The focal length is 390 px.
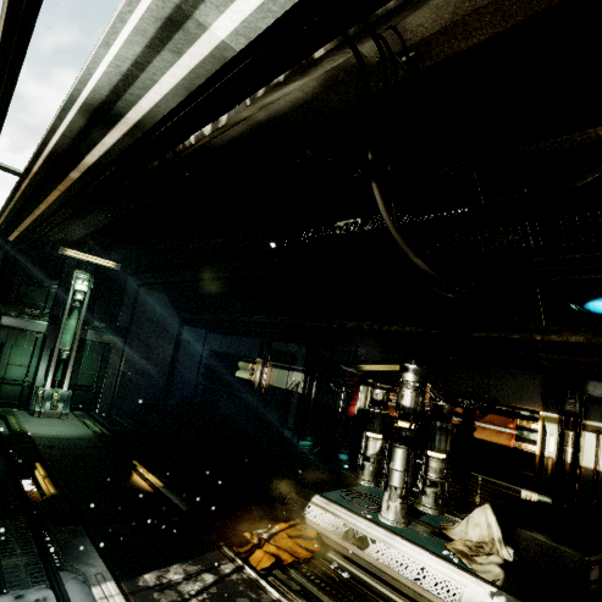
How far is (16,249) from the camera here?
9.99m

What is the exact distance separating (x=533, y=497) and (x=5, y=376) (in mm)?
11902

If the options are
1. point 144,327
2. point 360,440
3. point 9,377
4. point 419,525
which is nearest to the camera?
point 419,525

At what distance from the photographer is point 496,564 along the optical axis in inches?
197

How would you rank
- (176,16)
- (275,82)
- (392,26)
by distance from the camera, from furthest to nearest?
1. (275,82)
2. (392,26)
3. (176,16)

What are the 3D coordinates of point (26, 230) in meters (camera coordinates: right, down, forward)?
(-5.13, -1.31, 6.98)

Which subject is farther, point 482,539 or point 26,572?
point 482,539

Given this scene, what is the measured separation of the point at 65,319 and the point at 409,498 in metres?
9.55

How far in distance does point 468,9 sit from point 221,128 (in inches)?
87.4

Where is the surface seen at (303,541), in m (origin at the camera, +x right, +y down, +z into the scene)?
(0.01, 3.36, 5.36)

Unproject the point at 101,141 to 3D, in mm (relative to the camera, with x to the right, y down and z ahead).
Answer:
(-1690, -1343, 3232)

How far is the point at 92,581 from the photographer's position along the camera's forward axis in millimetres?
3675

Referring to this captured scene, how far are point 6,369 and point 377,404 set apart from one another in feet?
31.5

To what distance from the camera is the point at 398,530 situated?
18.5 ft

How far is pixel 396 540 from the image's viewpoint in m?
5.38

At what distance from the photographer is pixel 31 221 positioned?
630cm

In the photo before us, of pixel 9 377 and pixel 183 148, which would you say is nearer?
pixel 183 148

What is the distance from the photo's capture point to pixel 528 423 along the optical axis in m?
6.38

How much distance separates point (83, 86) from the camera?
2.54 metres

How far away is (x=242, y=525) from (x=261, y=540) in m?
0.61

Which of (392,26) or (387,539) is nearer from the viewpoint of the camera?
(392,26)

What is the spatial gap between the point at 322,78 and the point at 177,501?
614cm

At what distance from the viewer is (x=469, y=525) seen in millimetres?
5845
